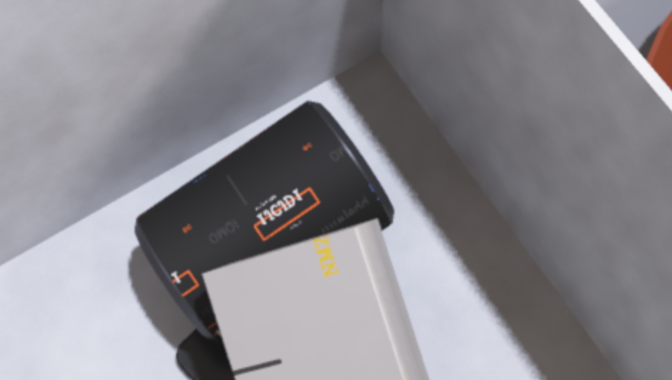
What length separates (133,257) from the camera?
572mm

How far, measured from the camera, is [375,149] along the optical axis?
592 mm

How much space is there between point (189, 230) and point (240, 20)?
101mm

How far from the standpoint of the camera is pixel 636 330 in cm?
49.1

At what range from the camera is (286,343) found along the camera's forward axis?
0.442 m

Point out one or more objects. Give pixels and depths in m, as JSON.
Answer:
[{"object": "box", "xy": [322, 346], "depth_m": 0.437}, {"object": "can", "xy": [259, 205], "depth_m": 0.491}]

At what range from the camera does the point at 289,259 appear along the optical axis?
1.437 ft

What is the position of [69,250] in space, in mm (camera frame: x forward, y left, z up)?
(574, 145, -33)

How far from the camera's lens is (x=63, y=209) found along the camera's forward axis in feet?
1.829

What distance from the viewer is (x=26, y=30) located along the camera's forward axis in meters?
0.413

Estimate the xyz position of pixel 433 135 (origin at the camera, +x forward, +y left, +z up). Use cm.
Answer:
(59.5, -5.4, 3.0)

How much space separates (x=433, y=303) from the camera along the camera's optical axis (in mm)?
560
